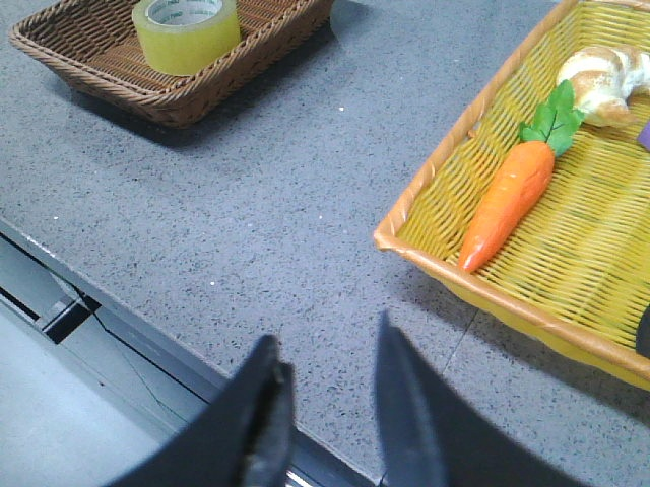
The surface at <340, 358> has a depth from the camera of 33.7 cm.
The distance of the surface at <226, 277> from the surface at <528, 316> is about 21.6 cm.
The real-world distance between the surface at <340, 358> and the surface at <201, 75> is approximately 28.1 cm.
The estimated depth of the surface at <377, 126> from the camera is 50.0 cm.
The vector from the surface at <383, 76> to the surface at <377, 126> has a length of 9.0 cm.
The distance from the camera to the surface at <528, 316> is 27.8 cm.
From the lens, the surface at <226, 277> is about 38.5 cm away.
